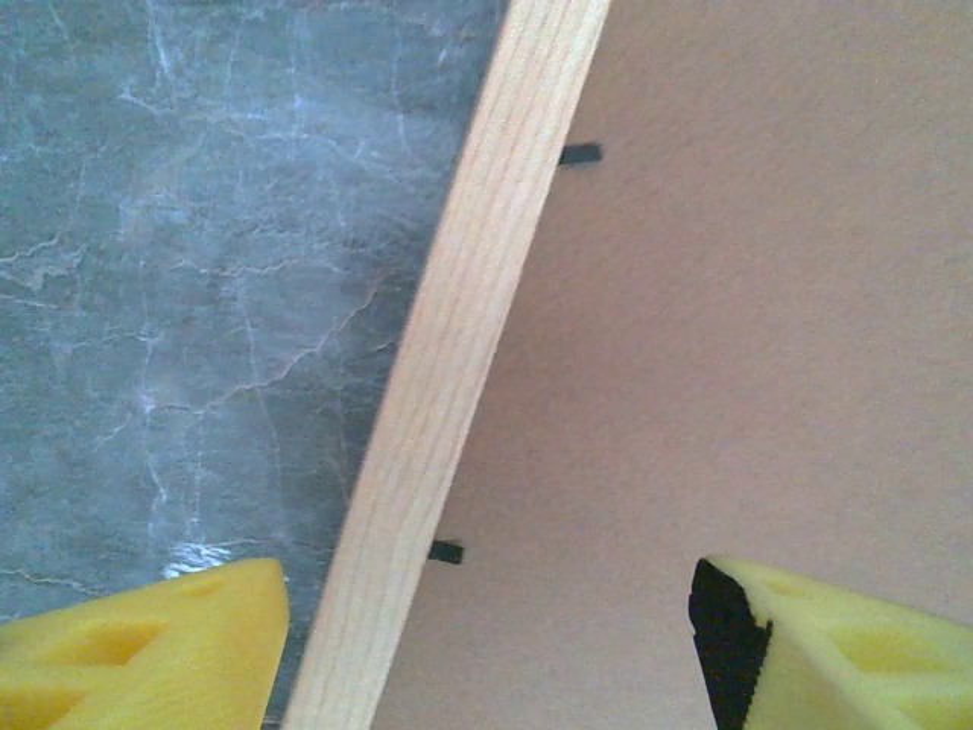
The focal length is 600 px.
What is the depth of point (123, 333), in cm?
13.5
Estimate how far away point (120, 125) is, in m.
0.129
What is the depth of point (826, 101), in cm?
14.4
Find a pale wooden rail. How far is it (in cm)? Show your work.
Location: (549, 37)
Endpoints: (400, 349), (485, 377)
Span in the image = √((485 − 400)² + (377 − 349)²) = 89 px
Real span ≈ 1.8 cm
Distance = focal length × real span / span in the image = 600 × 1.8 / 89 = 12.1 cm
